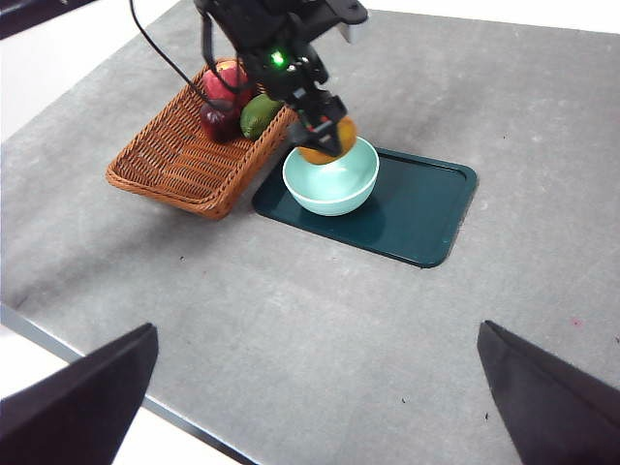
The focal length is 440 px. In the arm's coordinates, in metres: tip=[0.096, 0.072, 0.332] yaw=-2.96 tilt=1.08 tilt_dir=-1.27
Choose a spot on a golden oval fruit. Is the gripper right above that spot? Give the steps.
Golden oval fruit: pixel (344, 137)
Where the gripper would land: below the image
Gap right in the image ≈ -0.013 m
Gap up in the image ≈ 0.339 m
Image right, in the arm's axes = (cos(yaw), sin(yaw)) = (cos(-2.96), sin(-2.96)) = (-0.984, -0.181)
Image up, in the arm's axes = (-sin(yaw), cos(yaw)) = (0.181, -0.984)
Move = gap right × image right + gap up × image up = -0.013 × (-0.984, -0.181) + 0.339 × (0.181, -0.984) = (0.074, -0.331) m
Goal = tip + move = (0.096, 0.072) + (0.074, -0.331) = (0.170, -0.259) m
Length of the move = √(0.074² + (-0.331)²) = 0.339 m
Lined up (within 0.02 m)? 0.339 ≥ 0.02, so no
